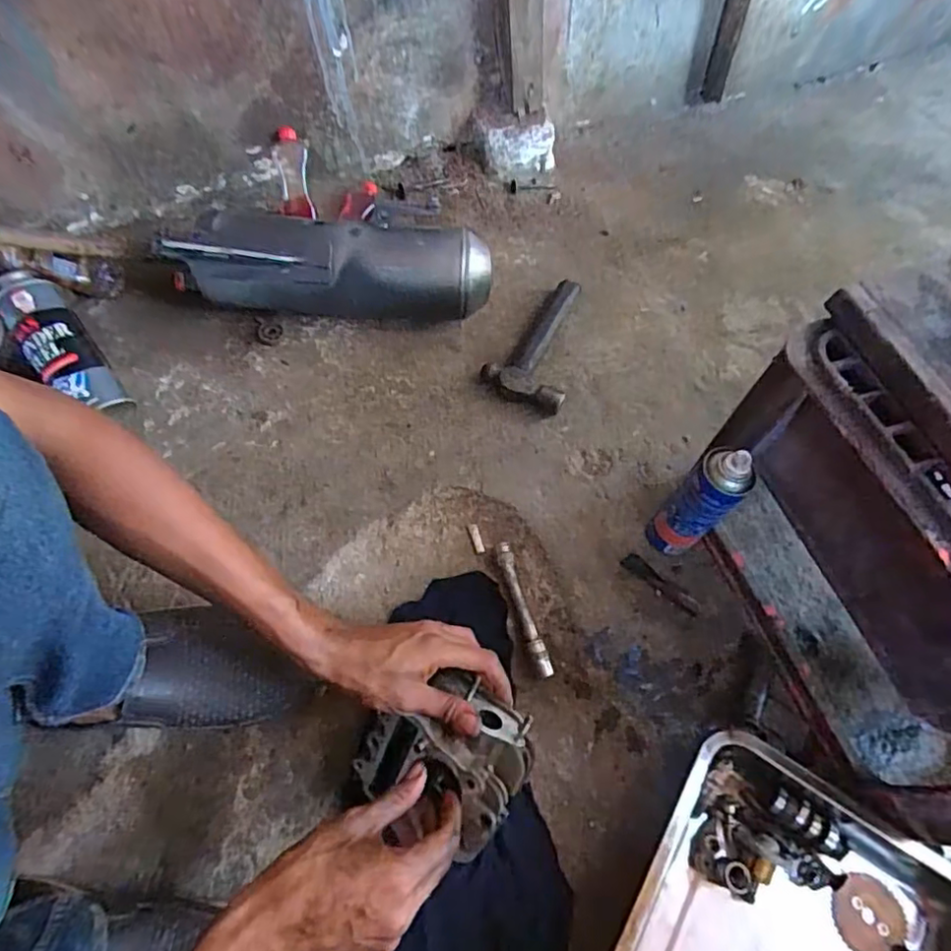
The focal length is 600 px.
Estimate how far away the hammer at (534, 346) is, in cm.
77.8
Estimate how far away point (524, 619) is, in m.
0.635
